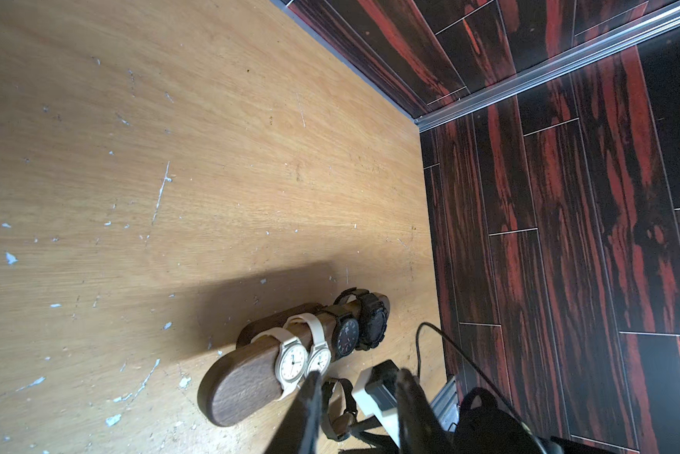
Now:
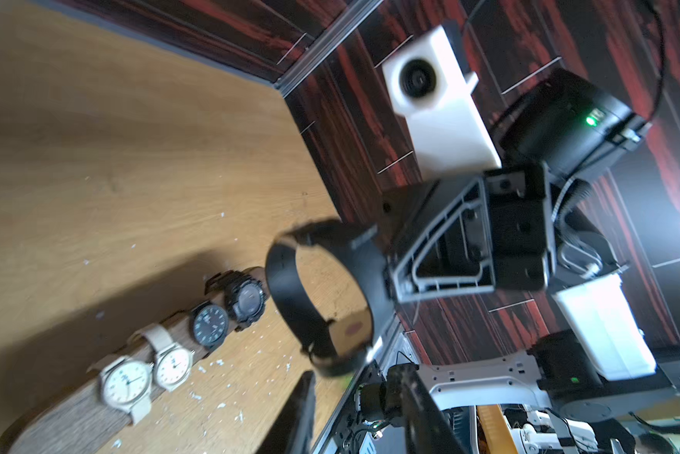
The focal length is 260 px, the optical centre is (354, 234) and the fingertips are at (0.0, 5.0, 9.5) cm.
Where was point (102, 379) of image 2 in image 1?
[282, 351]
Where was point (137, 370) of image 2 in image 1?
[300, 354]
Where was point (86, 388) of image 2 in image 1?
[270, 353]
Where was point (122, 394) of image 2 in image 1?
[287, 372]
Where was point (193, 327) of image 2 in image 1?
[337, 334]
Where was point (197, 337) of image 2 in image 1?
[337, 344]
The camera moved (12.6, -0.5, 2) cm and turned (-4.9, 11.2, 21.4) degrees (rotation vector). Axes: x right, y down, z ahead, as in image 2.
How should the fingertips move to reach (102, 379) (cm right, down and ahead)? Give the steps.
In image 1: (282, 351)
Lens distortion: small
Without the rotation = (282, 351) rotated by (4.9, -11.2, -21.4) degrees = (275, 359)
Parallax in x = 275 − 102 = 173 px
Pixels from centre = 275 − 354 = -79 px
Depth = (focal length × move right − pixels from centre × move ahead) ÷ parallax = (260 × 12.6 − (-79) × 2) ÷ 173 = (3276 − (-158)) ÷ 173 = 3434 ÷ 173 = 19.8 cm
Right of the camera ≈ -19.3 cm
Down from the camera ≈ 10.3 cm
Offset = (right, down, depth) − fingertips = (-19.3, 10.3, 19.8) − (0.0, 5.0, 9.5) = (-19.3, 5.3, 10.3) cm
If I closed now, would that point be between the fingertips? no
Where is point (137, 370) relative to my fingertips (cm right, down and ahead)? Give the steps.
In image 1: (300, 354)
Lens distortion: small
Without the rotation = (300, 354) rotated by (4.9, -11.2, -21.4) degrees = (294, 354)
Parallax in x = 294 − 137 = 157 px
Pixels from centre = 294 − 354 = -60 px
Depth = (focal length × move right − pixels from centre × move ahead) ÷ parallax = (260 × 12.6 − (-60) × 2) ÷ 157 = (3276 − (-120)) ÷ 157 = 3396 ÷ 157 = 21.6 cm
Right of the camera ≈ -18.1 cm
Down from the camera ≈ 10.6 cm
Offset = (right, down, depth) − fingertips = (-18.1, 10.6, 21.6) − (0.0, 5.0, 9.5) = (-18.1, 5.6, 12.1) cm
If I closed now, would that point be between the fingertips? no
